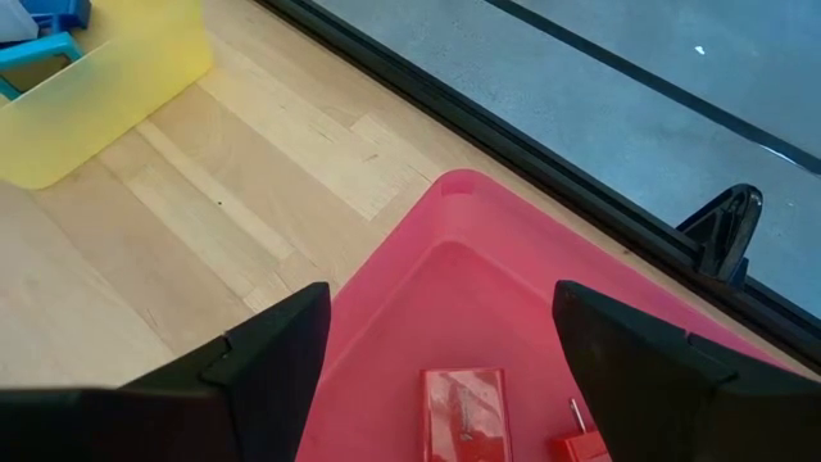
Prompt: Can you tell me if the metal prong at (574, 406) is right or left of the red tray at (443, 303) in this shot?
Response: right

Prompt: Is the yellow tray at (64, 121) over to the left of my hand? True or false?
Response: True

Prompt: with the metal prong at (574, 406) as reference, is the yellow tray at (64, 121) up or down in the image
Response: up

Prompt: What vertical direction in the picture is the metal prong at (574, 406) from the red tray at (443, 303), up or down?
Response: down

